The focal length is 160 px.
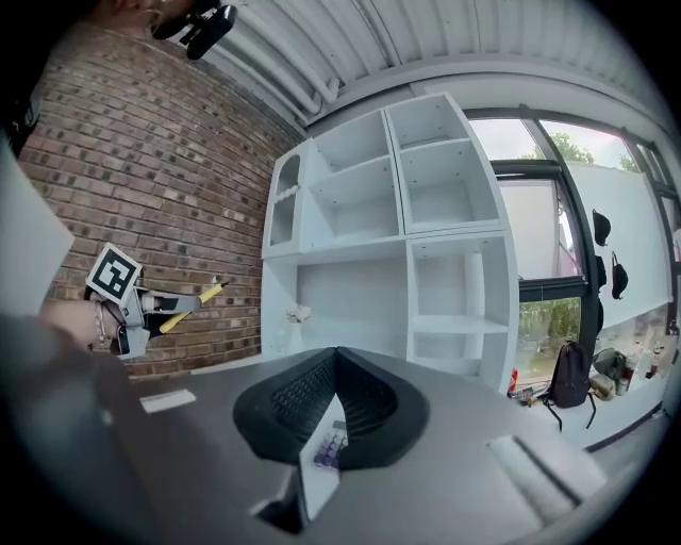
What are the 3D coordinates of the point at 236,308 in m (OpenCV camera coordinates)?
(-0.554, 0.207, 0.774)

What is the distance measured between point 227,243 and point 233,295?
0.917 ft

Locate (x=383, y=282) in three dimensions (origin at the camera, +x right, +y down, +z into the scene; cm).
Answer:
(21.8, 6.2, 77.0)

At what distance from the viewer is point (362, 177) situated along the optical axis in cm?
61.6

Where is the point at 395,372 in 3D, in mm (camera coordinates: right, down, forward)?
(29, 53, 73)

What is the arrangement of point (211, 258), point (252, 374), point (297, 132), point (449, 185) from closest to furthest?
point (252, 374)
point (449, 185)
point (211, 258)
point (297, 132)

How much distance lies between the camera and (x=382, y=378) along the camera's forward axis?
0.222 ft

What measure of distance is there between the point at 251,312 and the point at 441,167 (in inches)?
45.80

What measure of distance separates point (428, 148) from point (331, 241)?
0.60 meters

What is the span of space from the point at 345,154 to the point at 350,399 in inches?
41.54

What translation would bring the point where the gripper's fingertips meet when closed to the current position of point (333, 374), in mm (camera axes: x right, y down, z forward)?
(3, 18, -8)

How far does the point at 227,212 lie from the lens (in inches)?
29.01

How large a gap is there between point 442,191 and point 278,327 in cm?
107.2

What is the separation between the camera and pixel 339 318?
0.87 m

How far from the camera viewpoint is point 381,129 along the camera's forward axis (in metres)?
0.63

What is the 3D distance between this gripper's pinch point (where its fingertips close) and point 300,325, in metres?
0.66

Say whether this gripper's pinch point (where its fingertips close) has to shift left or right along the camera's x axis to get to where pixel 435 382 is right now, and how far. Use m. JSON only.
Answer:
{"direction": "right", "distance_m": 0.052}

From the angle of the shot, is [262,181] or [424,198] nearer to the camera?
[424,198]

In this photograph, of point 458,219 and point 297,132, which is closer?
point 458,219

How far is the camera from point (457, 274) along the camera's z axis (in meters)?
0.61

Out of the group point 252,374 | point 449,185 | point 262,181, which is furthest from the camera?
point 262,181

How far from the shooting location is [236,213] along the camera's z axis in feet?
2.58

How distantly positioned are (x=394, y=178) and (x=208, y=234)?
859mm

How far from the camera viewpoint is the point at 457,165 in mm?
471

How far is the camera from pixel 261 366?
7.7 centimetres

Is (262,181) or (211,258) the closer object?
(211,258)

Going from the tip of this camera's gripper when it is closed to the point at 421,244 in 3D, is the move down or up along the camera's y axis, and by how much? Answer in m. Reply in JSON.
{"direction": "up", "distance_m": 0.127}
